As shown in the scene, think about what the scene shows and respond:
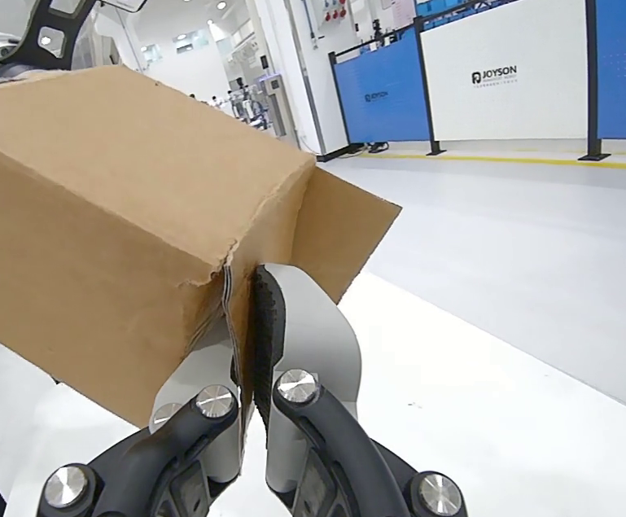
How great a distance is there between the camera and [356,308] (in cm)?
59.6

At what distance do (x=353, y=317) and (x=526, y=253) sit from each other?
176.4 centimetres

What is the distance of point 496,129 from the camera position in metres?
3.360

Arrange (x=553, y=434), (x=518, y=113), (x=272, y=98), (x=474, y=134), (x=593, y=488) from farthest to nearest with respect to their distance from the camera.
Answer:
(x=272, y=98), (x=474, y=134), (x=518, y=113), (x=553, y=434), (x=593, y=488)

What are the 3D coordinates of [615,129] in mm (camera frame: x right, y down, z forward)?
(1940, -831, 2723)

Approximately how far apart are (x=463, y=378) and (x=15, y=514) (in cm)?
51.7

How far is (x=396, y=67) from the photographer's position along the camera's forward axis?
3.831 m

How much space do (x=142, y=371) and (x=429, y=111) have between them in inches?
158.75

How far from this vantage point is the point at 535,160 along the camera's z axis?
10.464ft

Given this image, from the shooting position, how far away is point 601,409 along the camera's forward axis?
34.7cm

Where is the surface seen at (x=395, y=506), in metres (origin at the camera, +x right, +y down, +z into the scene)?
(0.013, 0.042, 0.064)

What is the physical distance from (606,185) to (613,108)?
0.581 meters

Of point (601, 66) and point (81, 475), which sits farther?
point (601, 66)

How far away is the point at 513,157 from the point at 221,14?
431.9cm

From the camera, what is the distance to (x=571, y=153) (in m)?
3.050

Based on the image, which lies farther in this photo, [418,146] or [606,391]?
[418,146]

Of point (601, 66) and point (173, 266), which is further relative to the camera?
point (601, 66)

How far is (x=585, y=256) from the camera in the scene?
1891 millimetres

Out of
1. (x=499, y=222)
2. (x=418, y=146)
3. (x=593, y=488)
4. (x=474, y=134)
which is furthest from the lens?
(x=418, y=146)

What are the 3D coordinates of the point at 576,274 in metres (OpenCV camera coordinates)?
(1.116, 0.078, 1.780)

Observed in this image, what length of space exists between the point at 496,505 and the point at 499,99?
3495 millimetres

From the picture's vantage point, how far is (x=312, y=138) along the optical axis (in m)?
4.655

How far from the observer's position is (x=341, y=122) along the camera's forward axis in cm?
464.6
